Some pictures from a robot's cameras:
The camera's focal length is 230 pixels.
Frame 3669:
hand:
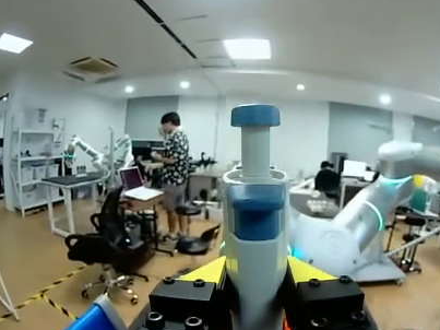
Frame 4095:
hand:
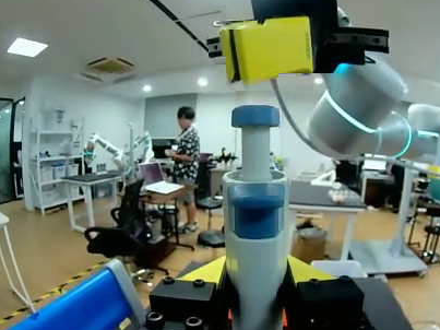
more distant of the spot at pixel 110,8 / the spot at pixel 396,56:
spot at pixel 396,56
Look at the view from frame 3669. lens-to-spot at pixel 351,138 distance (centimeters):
485
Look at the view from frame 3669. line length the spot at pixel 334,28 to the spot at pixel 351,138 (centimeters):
353
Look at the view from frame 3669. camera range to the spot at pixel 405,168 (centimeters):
45
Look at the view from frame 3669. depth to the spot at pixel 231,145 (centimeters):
545
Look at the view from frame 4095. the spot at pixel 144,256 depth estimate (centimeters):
229
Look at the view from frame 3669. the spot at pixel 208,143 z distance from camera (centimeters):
559
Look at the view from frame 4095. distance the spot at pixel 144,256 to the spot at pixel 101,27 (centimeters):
270
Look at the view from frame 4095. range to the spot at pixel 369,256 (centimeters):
192
